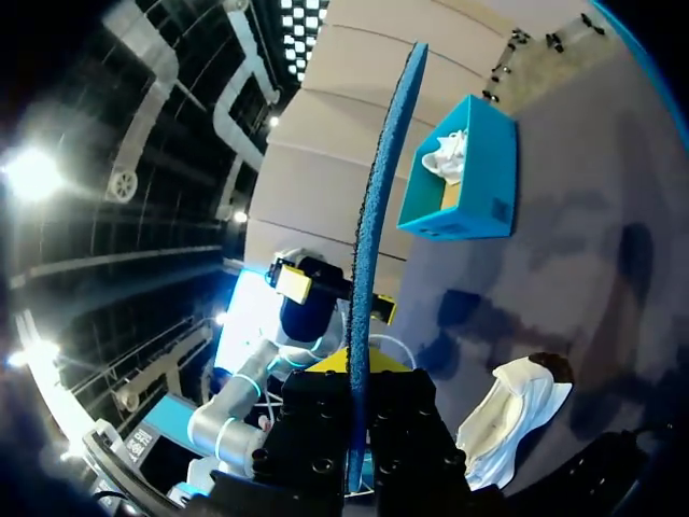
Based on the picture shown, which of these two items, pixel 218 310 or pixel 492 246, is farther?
pixel 218 310

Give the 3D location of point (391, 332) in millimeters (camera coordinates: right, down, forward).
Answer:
(130, 281, 913)

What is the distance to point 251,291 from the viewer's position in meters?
1.813

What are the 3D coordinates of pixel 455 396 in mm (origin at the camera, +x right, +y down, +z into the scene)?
(207, 285, 399)

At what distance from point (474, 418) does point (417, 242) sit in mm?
736

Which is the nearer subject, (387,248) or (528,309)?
(528,309)

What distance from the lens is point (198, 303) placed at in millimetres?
4888

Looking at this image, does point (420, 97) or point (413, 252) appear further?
point (420, 97)

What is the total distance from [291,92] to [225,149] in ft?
7.253

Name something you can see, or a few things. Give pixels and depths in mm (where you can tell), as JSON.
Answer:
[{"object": "shoe", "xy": [516, 414], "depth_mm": 173}, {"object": "insole", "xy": [371, 238]}]

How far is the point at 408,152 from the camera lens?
5.933 feet

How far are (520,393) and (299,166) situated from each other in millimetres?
1946

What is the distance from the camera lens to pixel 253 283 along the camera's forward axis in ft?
6.033

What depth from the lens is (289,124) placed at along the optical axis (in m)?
1.639

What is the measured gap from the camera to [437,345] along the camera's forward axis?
54.8 centimetres

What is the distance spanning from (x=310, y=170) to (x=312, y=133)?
35.0 cm

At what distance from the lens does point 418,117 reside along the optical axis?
187.8cm

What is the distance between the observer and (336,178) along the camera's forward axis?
1771 mm
